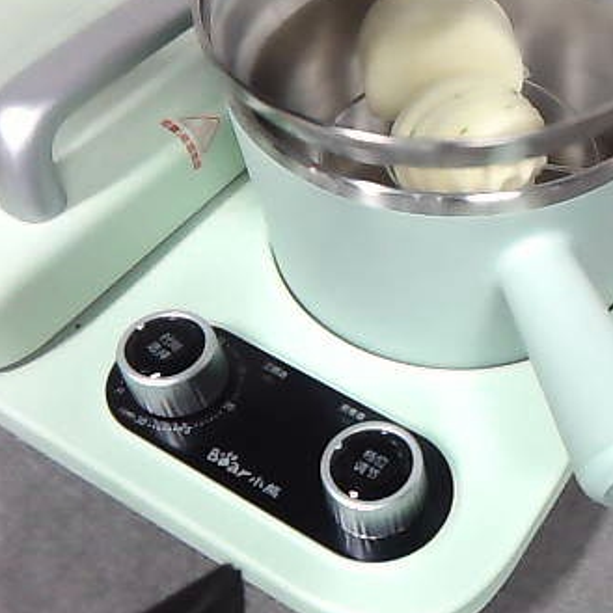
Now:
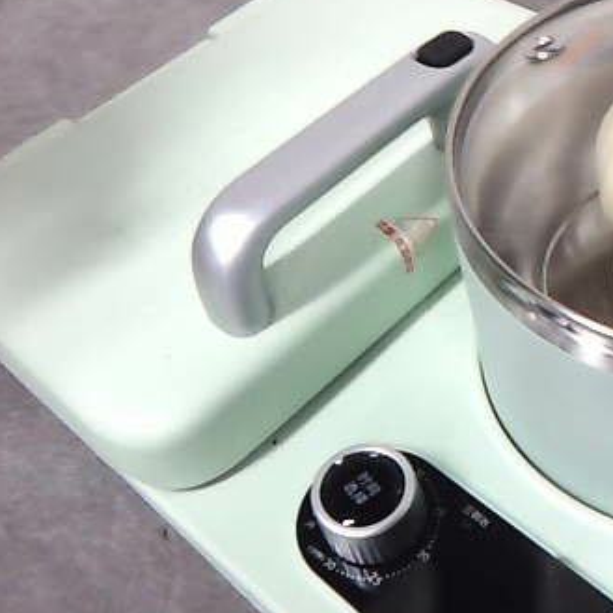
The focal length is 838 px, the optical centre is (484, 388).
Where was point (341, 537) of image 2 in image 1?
[149, 389]
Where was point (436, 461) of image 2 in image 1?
[234, 328]
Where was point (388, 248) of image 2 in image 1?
[174, 145]
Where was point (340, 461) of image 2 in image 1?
[141, 326]
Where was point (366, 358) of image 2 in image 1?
[162, 249]
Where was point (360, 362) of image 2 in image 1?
[157, 253]
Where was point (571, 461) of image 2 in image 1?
[353, 309]
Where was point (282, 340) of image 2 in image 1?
[76, 224]
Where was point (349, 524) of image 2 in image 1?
[155, 376]
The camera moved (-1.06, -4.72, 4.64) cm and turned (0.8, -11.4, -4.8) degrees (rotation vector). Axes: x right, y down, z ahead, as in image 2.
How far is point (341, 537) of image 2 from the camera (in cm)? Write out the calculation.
Same point in image 1: (149, 389)
Lens distortion: small
Without the rotation = (149, 389) rotated by (-0.8, 11.4, 4.8) degrees = (331, 381)
Parallax in y = 381 - 537 = -156 px
Pixels from centre = 381 - 388 = -7 px
Depth = (focal length * move down - pixels from centre * move ahead) / parallax = (838 * (-4.72) - (-7) * 4.64) / (-156) = (-3955.36 - (-32.48)) / (-156) = -3922.88 / (-156) = 25.1 cm
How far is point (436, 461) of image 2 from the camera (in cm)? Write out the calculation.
Same point in image 1: (234, 328)
Lens distortion: small
Without the rotation = (234, 328) rotated by (-0.8, 11.4, 4.8) degrees = (413, 329)
Parallax in y = 329 - 461 = -132 px
Pixels from centre = 329 - 388 = -59 px
Depth = (focal length * move down - pixels from centre * move ahead) / parallax = (838 * (-4.72) - (-59) * 4.64) / (-132) = (-3955.36 - (-273.76)) / (-132) = -3681.6 / (-132) = 27.9 cm
